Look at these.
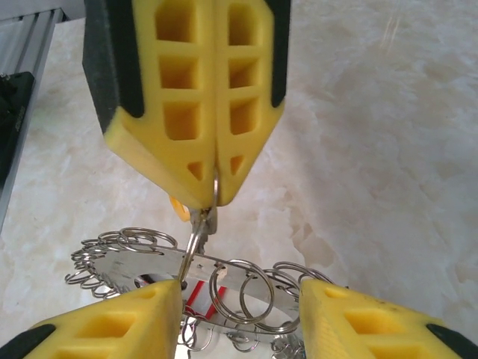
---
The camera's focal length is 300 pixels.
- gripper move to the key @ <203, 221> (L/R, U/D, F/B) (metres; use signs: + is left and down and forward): [0.012, -0.020, 0.010]
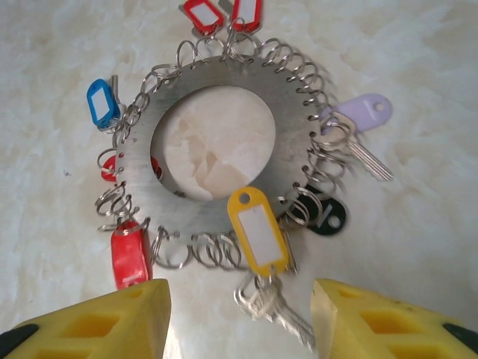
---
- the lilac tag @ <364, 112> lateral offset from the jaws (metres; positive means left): -0.077
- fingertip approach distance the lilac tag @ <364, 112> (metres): 0.112
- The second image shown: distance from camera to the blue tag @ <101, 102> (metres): 0.238
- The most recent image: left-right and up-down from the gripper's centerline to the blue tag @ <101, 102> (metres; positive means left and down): [0.112, -0.028]
